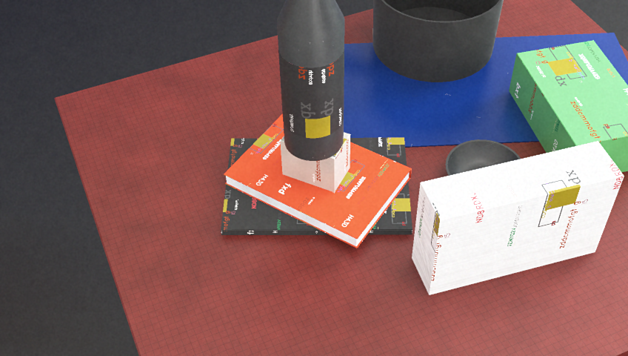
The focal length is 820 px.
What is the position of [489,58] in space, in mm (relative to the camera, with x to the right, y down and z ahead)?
(277, -189, 1292)

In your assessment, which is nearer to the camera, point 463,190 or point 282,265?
point 463,190

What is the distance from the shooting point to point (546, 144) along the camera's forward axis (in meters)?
1.149

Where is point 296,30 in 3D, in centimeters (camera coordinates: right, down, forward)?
(-1.9, -15.9, 88.6)

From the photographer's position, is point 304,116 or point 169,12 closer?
point 304,116

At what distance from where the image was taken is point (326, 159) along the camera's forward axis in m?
1.034

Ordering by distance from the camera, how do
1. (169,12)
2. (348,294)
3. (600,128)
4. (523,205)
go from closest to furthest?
(523,205) → (348,294) → (600,128) → (169,12)

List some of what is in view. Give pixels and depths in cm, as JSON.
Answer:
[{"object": "box", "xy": [573, 99], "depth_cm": 112.3}]

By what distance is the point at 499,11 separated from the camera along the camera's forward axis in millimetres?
1228

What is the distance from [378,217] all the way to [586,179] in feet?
0.880

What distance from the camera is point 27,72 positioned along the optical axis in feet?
7.471

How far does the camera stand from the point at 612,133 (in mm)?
1077

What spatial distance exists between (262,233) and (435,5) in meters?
0.560

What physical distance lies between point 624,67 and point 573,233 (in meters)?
0.412

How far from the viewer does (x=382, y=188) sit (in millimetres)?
1077

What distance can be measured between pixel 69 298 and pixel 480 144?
3.364ft

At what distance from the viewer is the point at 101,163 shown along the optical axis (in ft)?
3.812

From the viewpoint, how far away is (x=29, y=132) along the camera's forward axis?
2112mm
